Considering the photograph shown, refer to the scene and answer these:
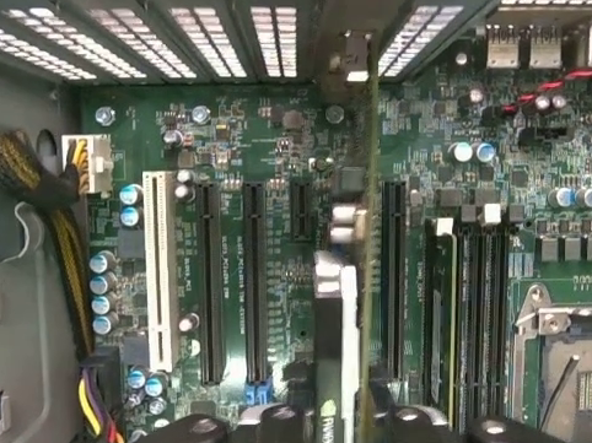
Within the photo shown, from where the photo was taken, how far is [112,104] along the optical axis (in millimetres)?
212

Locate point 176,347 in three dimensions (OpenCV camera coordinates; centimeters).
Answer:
(-5.3, 5.6, 21.5)

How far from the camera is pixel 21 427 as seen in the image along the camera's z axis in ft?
0.586

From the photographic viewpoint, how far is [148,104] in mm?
212

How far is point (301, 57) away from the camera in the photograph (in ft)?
0.552

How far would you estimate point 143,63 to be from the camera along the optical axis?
0.576 feet

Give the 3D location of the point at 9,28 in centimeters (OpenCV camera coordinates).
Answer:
(-7.8, -5.2, 13.2)

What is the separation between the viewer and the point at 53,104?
0.202m

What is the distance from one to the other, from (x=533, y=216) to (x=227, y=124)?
14.4 centimetres

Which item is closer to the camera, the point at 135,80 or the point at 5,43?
the point at 5,43

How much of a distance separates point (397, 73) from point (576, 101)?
8.6 cm

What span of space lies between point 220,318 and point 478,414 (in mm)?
127

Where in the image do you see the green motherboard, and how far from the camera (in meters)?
(236, 125), 0.213 meters

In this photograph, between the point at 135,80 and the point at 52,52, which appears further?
the point at 135,80

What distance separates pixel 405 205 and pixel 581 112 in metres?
0.090

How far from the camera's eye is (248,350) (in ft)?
0.718

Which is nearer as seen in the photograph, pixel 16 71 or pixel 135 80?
pixel 16 71

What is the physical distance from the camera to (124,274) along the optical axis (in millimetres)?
217
